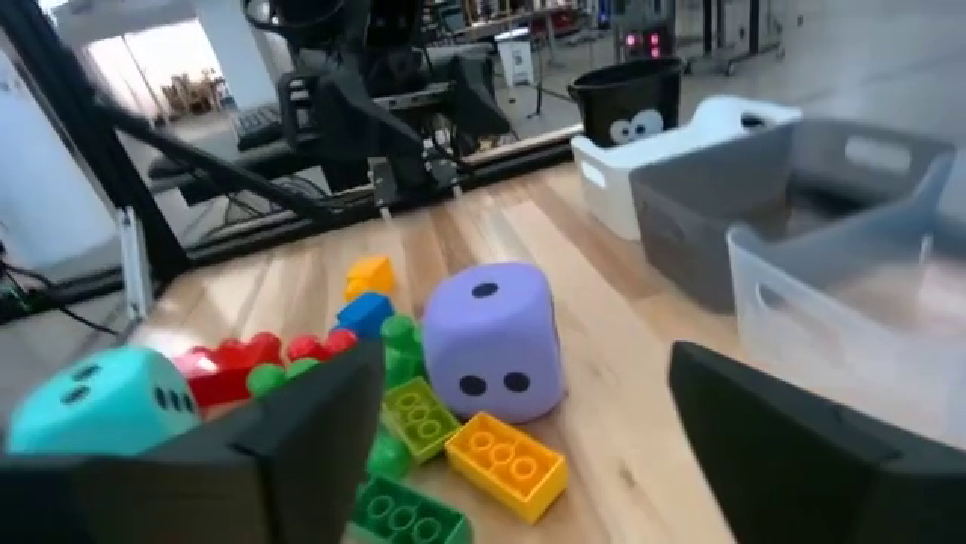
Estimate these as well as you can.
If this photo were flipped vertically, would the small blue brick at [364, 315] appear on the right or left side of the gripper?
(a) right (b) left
b
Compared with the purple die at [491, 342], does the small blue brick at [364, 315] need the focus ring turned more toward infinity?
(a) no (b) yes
b
